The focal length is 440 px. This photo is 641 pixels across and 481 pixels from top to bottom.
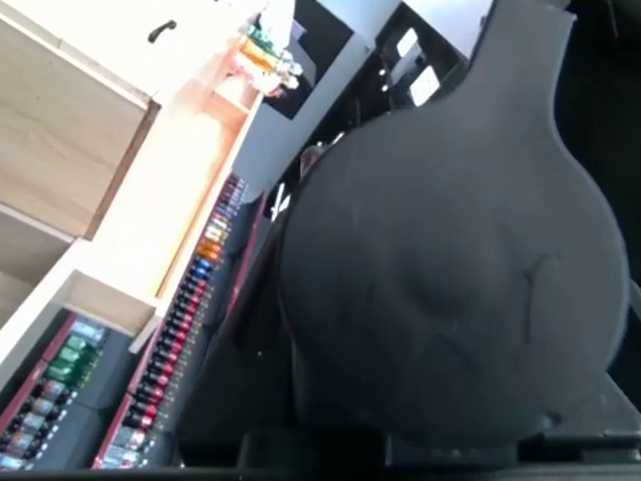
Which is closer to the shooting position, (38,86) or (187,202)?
(38,86)

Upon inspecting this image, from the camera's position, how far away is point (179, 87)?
72.6 cm

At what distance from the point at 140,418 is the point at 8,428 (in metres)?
0.66

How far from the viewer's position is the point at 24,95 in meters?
0.65

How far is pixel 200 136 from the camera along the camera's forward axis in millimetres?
1442

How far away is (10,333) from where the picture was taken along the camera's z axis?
0.61 m

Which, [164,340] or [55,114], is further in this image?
[164,340]

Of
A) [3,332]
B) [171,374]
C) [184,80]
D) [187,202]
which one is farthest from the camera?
[171,374]

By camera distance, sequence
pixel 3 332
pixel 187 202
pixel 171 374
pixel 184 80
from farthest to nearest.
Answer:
pixel 171 374, pixel 187 202, pixel 184 80, pixel 3 332

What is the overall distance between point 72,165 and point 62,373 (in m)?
1.41

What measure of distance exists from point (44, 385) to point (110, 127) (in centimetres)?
149.9

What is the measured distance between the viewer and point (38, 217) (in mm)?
766

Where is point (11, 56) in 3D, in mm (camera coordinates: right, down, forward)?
(-429, -256, 622)

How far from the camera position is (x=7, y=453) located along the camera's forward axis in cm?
152.9

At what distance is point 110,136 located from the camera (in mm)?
681

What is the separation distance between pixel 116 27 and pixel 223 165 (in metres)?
0.58

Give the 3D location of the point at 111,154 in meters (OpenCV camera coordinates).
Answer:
(-0.325, -0.135, 0.697)

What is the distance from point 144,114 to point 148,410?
1.97m

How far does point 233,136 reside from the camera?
151.9 centimetres

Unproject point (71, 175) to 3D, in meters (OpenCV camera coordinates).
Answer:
(-0.400, -0.105, 0.720)

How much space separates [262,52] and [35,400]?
5.029 ft

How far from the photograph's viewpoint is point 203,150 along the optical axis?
1.41 meters
